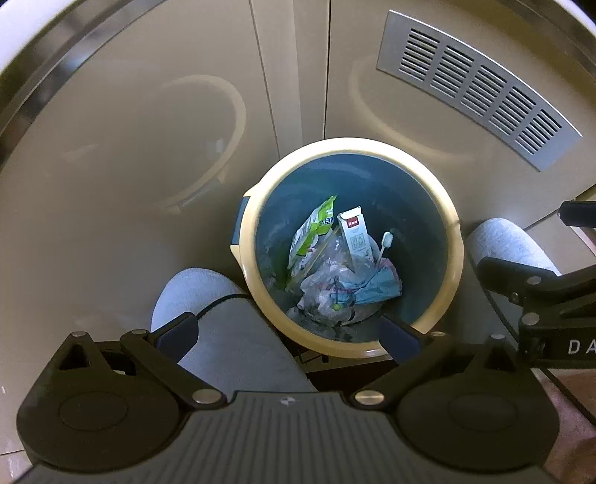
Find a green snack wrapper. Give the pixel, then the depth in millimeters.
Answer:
[315,227], 472 millimeters

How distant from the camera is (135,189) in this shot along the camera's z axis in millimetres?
212

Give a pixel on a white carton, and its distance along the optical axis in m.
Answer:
(356, 235), 0.489 m

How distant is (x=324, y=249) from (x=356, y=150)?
195mm

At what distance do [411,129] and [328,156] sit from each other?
4.85 inches

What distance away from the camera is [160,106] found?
186 millimetres

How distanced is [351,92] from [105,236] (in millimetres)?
324

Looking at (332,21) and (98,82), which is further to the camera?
(332,21)

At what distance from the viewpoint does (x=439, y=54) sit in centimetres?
18.8

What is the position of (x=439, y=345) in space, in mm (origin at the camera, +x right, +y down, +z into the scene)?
(51, 33, 81)

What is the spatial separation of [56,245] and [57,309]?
0.065 metres

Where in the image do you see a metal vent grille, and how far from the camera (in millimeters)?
(477,86), 190 millimeters

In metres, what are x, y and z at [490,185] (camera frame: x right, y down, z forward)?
(0.265, -0.085, 0.294)

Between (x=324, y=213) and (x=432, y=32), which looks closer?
(x=432, y=32)

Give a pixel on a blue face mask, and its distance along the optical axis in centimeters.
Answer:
(376, 290), 47.1 centimeters

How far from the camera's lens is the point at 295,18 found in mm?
233

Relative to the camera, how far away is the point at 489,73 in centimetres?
16.8

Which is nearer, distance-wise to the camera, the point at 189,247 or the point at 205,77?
the point at 205,77

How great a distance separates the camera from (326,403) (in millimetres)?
57

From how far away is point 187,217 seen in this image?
31.4 centimetres

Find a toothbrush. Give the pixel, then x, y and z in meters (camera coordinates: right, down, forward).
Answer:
(386, 242), at (0.173, -0.013, 0.489)

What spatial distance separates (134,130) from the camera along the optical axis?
0.578 ft
